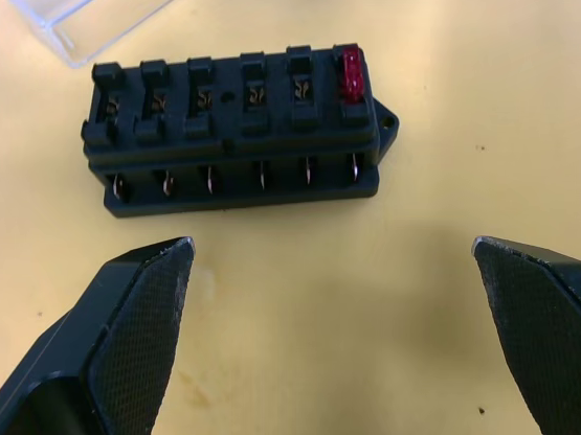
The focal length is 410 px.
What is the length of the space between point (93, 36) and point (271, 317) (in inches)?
5.39

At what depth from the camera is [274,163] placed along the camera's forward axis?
122 millimetres

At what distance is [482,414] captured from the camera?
0.318 feet

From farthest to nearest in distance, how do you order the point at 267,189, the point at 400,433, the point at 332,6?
1. the point at 332,6
2. the point at 267,189
3. the point at 400,433

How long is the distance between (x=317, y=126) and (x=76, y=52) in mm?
114

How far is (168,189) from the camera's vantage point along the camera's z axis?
126 mm

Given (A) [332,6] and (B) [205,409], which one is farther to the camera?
(A) [332,6]

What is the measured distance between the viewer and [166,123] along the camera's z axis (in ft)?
0.392

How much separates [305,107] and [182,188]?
0.046 m

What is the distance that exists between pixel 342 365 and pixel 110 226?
84 millimetres

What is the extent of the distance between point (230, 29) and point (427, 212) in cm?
10.8

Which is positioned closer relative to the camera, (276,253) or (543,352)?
(543,352)

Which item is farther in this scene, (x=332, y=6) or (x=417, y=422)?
(x=332, y=6)

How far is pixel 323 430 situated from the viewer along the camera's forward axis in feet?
0.334

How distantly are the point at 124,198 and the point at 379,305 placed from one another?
0.274 feet

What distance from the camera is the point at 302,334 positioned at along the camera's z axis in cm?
11.2

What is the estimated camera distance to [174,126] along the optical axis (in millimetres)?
119

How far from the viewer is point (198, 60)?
12.3 centimetres

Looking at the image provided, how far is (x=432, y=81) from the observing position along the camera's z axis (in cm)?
14.5

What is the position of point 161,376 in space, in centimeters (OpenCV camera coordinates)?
(-2.5, 3.1, 8.0)

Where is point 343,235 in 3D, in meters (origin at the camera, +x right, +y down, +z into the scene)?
(0.016, 0.005, 0.124)

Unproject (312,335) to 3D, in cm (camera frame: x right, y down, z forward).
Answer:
(0.6, 3.2, 11.1)

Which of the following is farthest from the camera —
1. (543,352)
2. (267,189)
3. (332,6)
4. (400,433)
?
(332,6)
